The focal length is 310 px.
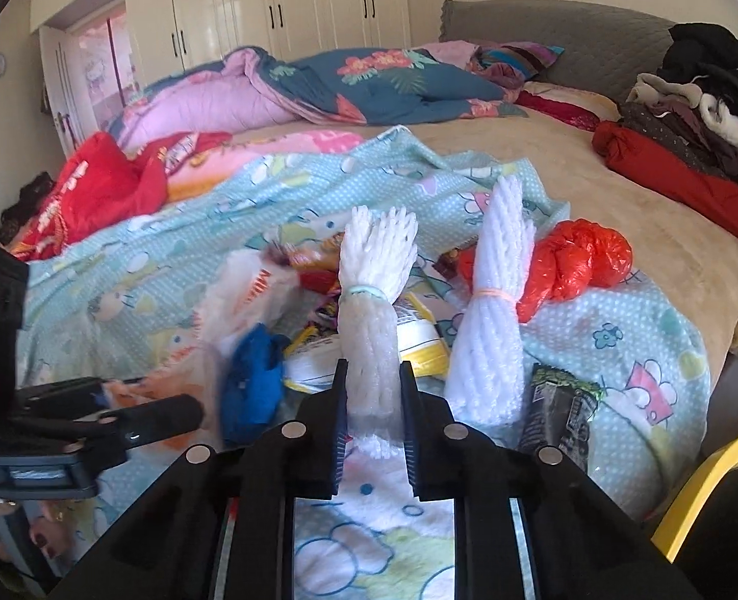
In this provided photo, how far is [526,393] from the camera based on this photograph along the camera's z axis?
169 mm

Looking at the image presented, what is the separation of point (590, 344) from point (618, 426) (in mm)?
66

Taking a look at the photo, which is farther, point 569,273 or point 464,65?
point 464,65

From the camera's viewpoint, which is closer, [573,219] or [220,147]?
[573,219]

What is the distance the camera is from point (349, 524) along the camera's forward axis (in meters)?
0.12

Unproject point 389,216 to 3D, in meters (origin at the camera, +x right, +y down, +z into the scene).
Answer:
(0.013, -0.052, 0.189)

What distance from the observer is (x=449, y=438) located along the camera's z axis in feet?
0.25

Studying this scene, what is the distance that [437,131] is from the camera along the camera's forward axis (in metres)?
0.65

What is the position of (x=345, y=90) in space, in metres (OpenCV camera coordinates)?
(-0.067, -0.562, 0.703)

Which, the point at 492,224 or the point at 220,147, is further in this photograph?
the point at 220,147

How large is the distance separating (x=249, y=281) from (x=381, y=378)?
0.463 feet

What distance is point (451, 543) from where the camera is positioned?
113 millimetres

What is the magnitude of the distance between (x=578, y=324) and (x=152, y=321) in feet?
1.22

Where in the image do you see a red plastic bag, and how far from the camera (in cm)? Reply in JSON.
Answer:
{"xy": [576, 265], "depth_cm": 19.1}

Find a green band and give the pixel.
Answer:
(366, 290)

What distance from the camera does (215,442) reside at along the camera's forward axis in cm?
14.4

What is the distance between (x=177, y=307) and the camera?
25.7 cm

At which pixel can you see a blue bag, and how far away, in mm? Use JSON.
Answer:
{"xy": [254, 377], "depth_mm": 162}

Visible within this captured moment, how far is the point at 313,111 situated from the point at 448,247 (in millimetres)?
730

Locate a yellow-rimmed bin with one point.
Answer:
(723, 494)

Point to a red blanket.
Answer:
[96, 188]

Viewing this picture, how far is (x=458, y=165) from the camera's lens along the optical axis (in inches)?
18.54
